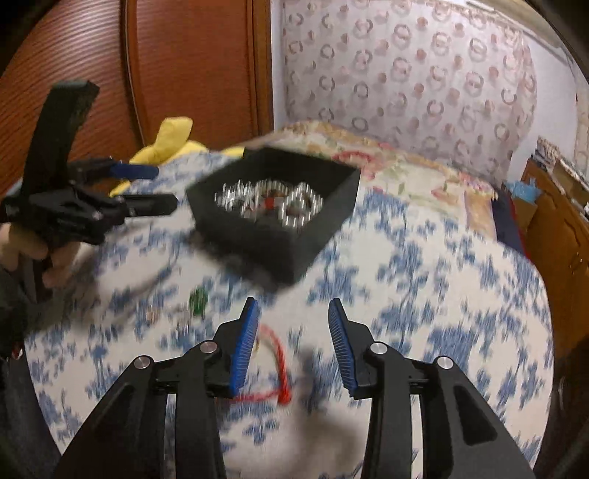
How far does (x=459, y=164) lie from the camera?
146.6 centimetres

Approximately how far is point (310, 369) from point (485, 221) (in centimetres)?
98.3

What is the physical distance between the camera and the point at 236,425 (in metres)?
0.108

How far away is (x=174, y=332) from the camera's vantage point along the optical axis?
6.03 inches

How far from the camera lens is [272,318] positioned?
0.165 m

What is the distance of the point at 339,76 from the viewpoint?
60.31 inches

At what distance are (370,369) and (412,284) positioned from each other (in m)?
0.140

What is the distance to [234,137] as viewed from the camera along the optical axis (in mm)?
1130

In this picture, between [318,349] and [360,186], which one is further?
[360,186]

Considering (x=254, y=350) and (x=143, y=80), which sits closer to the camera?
(x=254, y=350)

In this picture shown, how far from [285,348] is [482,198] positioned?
3.864ft

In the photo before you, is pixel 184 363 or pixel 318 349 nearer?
pixel 184 363

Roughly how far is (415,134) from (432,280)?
1.921m

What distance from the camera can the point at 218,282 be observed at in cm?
18.9

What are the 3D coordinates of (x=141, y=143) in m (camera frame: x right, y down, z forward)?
(-0.622, -0.430, 0.703)

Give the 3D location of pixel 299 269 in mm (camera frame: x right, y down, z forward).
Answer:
(4, 16, 176)

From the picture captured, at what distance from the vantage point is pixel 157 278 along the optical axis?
19.1 centimetres
